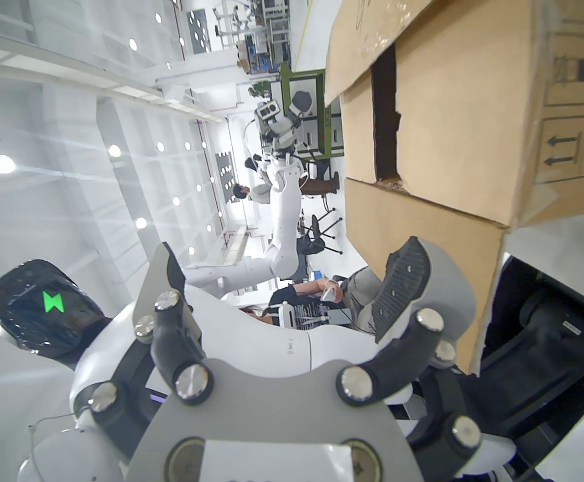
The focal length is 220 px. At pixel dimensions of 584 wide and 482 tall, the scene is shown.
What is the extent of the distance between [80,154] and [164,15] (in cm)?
425.5

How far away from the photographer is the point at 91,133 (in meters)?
3.629

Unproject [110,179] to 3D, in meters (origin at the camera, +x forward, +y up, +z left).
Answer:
(3.995, 1.005, 3.341)

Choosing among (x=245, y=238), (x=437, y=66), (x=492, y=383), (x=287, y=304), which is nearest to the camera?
(x=437, y=66)

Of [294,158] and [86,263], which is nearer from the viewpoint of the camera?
[294,158]

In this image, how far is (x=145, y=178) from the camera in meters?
4.725

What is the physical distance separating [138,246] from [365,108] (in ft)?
17.639

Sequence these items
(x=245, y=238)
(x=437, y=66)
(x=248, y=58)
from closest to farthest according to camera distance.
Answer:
(x=437, y=66) < (x=248, y=58) < (x=245, y=238)

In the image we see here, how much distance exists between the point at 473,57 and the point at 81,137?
5.150 m

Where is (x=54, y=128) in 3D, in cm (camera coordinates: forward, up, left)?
(304.4, 160.3, 357.5)

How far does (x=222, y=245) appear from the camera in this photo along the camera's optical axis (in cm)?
675.8

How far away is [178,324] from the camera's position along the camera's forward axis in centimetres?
7.2

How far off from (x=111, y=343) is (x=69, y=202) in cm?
440.8

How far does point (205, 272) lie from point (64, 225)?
417.4 centimetres

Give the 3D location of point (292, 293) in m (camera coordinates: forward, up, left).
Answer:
(1.290, -0.360, -0.035)

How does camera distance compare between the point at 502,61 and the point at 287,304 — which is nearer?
the point at 502,61

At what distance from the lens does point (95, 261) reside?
3.743m

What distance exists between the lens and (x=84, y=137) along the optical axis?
11.514 ft

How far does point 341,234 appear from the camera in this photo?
3.158 metres

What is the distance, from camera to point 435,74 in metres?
0.139

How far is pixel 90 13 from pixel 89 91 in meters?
1.300

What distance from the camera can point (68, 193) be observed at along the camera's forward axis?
10.832 feet
